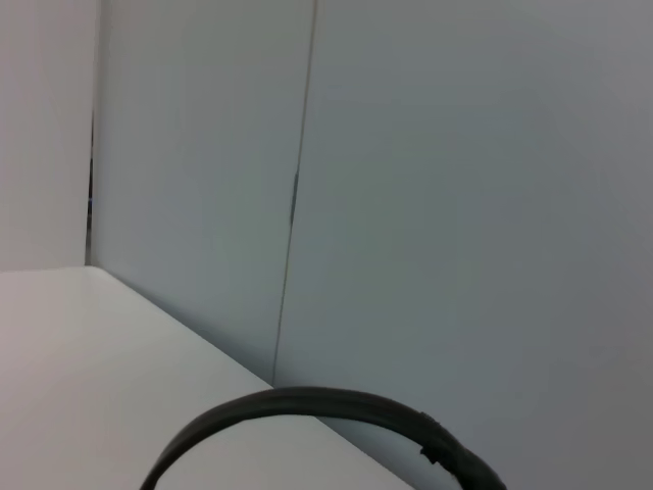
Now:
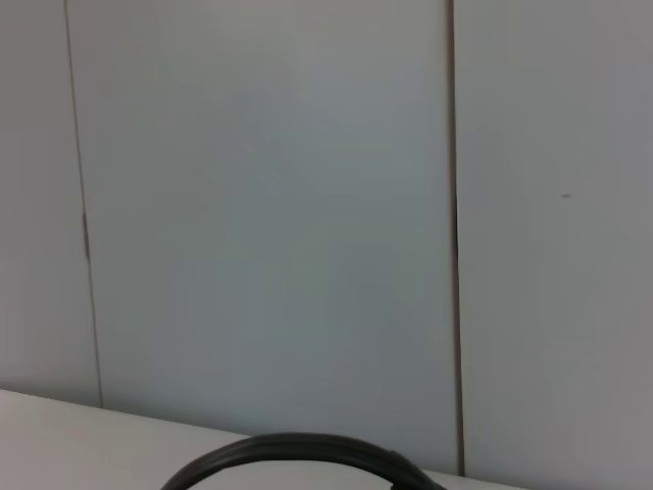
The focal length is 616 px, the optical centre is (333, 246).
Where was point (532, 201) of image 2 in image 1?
out of view
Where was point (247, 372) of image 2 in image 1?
[437, 415]
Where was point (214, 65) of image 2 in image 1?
[493, 28]
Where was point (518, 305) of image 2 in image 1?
out of view
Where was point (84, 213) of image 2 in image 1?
[297, 174]
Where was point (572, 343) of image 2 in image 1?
out of view
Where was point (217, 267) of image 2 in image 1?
[430, 283]
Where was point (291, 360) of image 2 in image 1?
[496, 427]
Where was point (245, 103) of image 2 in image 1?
[522, 87]
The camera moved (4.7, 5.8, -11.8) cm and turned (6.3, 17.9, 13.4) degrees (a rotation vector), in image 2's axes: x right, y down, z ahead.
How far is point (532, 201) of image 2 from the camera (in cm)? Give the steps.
Same point in image 1: out of view, so can't triangulate
Depth ≈ 43.6 cm
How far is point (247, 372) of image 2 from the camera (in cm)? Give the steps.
Same point in image 1: (437, 415)
Lens distortion: small
Corrected for the turn = (437, 415) rotated by (-6.3, -17.9, -13.4) degrees = (290, 480)
Parallax in y = 480 - 372 = 108 px
Pixels from centre = 480 - 246 = 234 px
Depth = (focal length · move down - pixels from centre · move ahead) / parallax = (616 · 5.8 - 234 · (-11.8)) / 108 = (3572.8 - (-2761.2)) / 108 = 6334 / 108 = 58.6 cm
